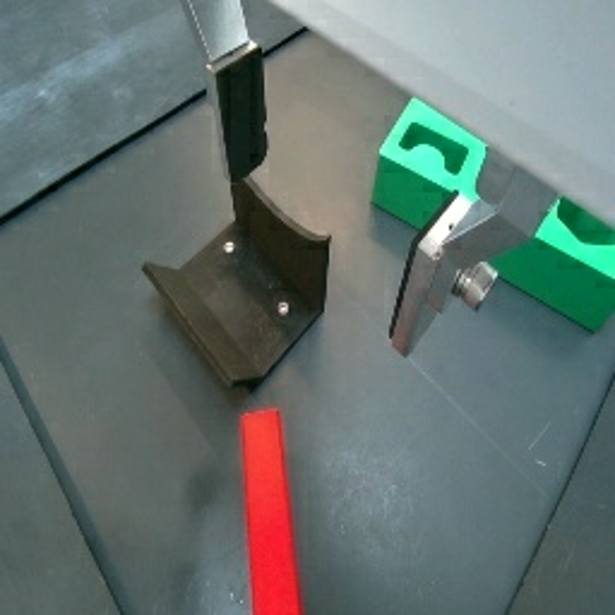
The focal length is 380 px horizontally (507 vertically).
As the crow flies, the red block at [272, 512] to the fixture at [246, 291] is 7 inches.
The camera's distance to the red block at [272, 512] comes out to 8 inches.
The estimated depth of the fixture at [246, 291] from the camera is 14 inches.
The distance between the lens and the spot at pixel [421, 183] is 14 inches.
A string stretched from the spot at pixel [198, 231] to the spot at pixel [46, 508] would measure 9 inches.
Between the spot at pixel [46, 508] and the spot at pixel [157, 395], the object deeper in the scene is the spot at pixel [157, 395].
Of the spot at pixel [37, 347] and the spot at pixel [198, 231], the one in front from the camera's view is the spot at pixel [37, 347].
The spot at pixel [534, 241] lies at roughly 13 inches from the camera.
